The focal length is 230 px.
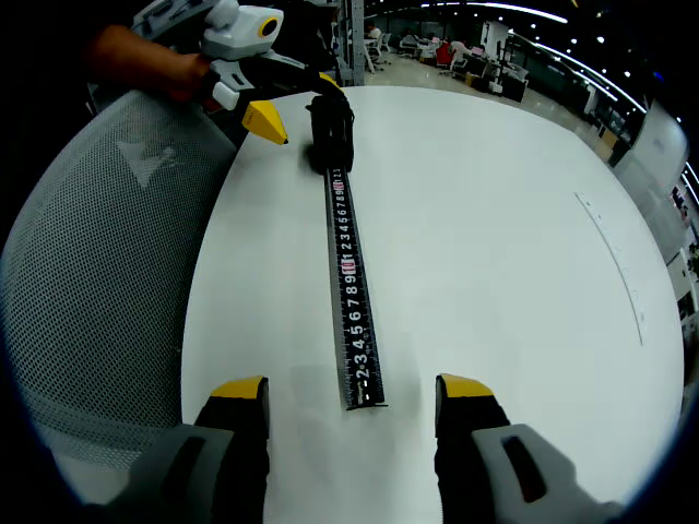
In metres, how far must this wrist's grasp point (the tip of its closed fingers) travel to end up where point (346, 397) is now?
0.03

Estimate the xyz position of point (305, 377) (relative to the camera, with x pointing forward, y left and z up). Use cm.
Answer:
(14.6, 3.3, -7.4)

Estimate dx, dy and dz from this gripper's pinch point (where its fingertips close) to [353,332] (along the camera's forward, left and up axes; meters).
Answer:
(0.021, 0.004, 0.021)

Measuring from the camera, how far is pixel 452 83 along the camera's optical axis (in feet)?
8.73

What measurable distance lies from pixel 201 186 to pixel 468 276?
33.4 centimetres

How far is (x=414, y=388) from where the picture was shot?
0.14 metres

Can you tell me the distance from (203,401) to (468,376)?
203 mm

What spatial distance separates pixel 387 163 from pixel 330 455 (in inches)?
11.89

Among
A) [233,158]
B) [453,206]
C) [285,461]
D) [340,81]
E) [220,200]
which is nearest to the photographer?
[285,461]

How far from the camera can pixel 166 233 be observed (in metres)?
0.19

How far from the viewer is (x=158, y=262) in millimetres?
173

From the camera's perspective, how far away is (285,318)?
0.17m

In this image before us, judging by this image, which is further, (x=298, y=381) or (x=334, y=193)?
(x=334, y=193)

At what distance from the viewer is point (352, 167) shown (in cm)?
25.9

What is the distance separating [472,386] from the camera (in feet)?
0.27

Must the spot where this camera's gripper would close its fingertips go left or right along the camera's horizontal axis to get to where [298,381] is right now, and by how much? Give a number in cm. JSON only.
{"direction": "left", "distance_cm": 4.2}

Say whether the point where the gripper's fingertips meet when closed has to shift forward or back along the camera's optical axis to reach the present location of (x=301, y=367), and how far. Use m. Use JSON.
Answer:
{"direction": "forward", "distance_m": 0.024}

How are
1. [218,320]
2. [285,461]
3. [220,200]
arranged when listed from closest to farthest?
[285,461]
[218,320]
[220,200]

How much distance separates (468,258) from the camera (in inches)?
7.51

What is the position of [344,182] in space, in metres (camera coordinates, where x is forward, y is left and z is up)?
(0.227, 0.009, 0.091)

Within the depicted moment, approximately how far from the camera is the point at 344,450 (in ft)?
0.39

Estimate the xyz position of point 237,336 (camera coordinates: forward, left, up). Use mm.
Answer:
(161, 91, -52)

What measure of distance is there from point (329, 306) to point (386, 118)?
34.8cm

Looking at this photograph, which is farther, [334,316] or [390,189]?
[390,189]

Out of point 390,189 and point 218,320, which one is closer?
point 218,320

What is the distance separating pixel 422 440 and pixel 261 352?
13.2cm

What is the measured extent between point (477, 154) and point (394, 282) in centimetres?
26.6
